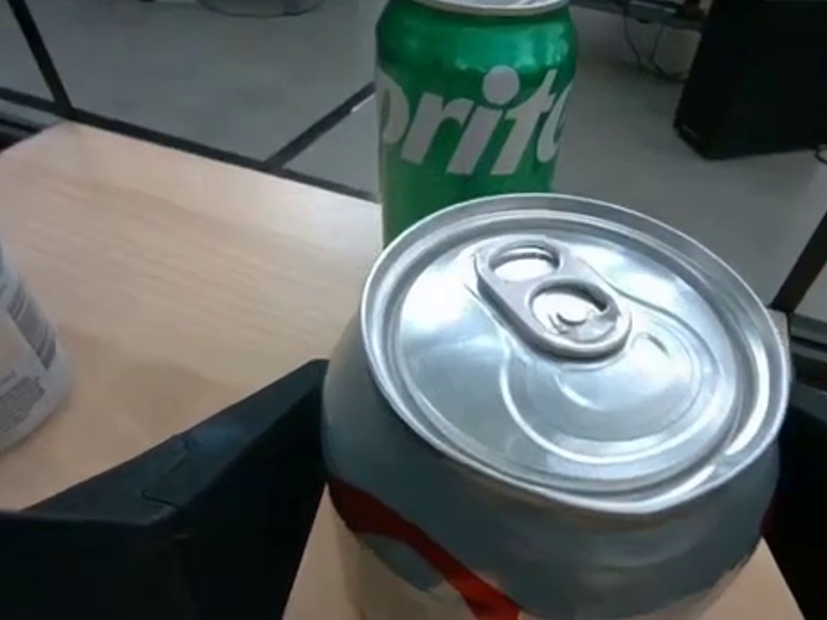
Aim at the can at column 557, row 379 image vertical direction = up
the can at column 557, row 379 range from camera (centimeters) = 7.3
